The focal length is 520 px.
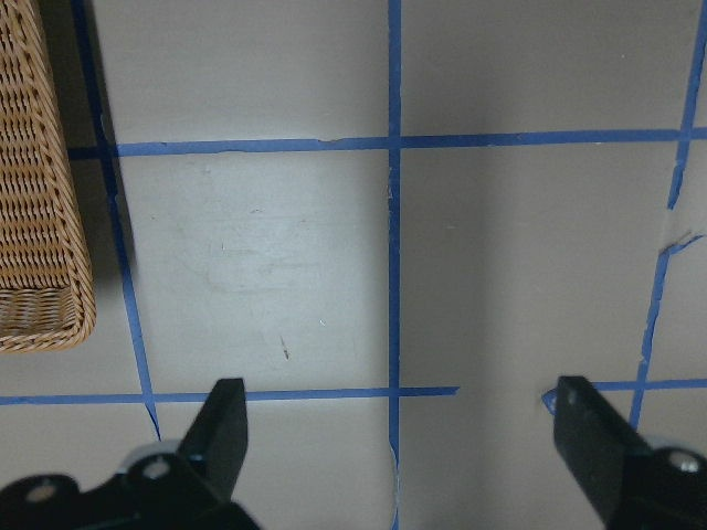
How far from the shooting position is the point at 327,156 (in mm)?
425

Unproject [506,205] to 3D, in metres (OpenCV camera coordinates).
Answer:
(0.122, -0.049, 0.440)

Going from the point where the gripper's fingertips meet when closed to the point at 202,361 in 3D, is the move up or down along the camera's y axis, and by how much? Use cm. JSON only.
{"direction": "down", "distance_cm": 5.4}

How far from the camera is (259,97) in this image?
409mm

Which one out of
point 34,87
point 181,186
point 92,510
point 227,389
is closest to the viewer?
point 92,510

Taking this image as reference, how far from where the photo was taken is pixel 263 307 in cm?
46.9

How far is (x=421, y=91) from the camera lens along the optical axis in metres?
0.409

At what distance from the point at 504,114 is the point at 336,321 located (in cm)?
22.9

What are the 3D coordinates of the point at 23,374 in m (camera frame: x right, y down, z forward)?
(-0.322, 0.106, 0.489)

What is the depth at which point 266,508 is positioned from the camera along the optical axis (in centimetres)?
54.5

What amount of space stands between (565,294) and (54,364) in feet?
1.570

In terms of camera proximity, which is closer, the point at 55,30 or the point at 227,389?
the point at 227,389

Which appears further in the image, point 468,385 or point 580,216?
point 468,385

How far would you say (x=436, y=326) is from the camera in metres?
0.476

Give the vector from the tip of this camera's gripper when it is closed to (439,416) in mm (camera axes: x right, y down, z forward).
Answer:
(64, 113, 350)

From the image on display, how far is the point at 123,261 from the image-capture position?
0.453 metres

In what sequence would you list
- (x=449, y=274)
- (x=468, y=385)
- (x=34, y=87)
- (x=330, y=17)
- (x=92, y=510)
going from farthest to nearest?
1. (x=468, y=385)
2. (x=449, y=274)
3. (x=330, y=17)
4. (x=34, y=87)
5. (x=92, y=510)

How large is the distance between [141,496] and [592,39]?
432mm

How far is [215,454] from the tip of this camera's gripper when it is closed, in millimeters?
62

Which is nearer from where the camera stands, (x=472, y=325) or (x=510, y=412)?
(x=472, y=325)

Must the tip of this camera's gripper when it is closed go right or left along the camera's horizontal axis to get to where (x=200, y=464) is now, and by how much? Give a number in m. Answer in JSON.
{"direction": "left", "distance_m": 0.045}

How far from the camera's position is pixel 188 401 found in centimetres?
50.1

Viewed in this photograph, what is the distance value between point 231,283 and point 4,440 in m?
0.294

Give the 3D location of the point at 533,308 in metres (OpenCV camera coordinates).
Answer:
(0.155, 0.041, 0.471)

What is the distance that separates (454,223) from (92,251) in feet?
1.034

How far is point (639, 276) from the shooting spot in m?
0.462

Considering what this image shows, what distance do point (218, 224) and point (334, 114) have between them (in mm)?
136
